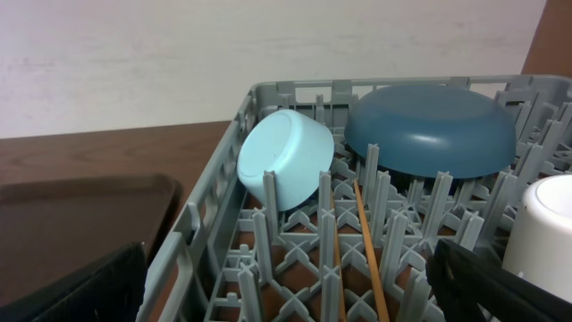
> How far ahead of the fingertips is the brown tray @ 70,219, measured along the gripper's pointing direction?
229 millimeters in the pointing direction.
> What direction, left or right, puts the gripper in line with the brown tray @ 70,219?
I'd say left.
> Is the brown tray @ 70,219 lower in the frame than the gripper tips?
No.
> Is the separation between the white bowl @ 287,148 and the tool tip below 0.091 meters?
No
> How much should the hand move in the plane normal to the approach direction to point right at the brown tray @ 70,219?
Move the gripper 274 millimeters left and 151 millimeters down.
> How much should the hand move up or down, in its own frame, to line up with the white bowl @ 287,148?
The gripper's vertical error to the white bowl @ 287,148, expressed in its own frame, is 37 millimeters down.
